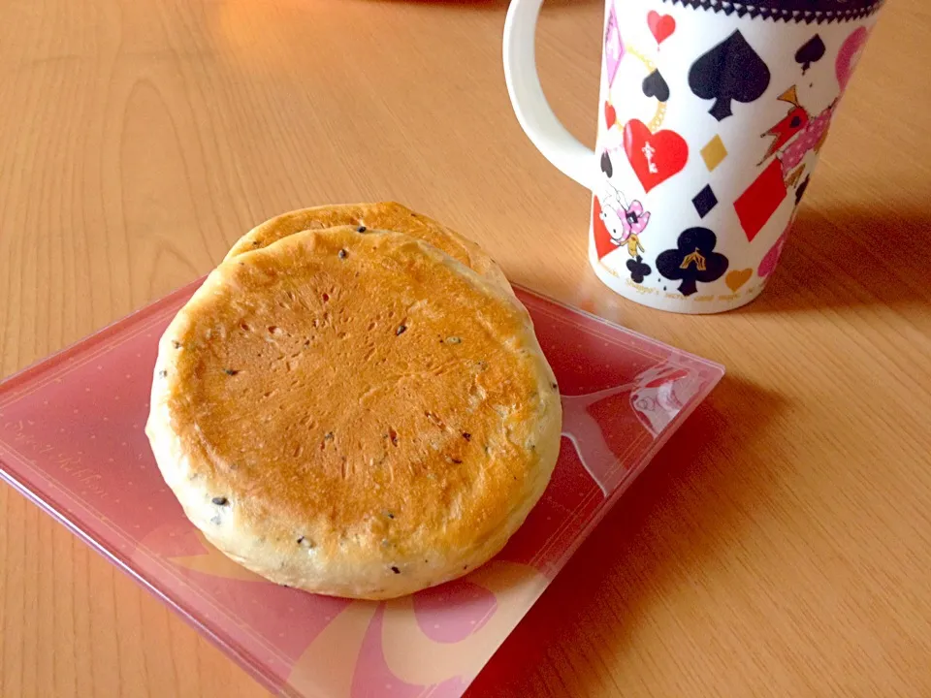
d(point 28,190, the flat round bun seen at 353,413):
194 millimeters
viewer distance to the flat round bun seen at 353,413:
279 millimeters
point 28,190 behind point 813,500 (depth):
110 millimeters
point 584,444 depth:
300 millimeters
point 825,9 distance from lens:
284 millimeters
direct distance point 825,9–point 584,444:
129 millimeters
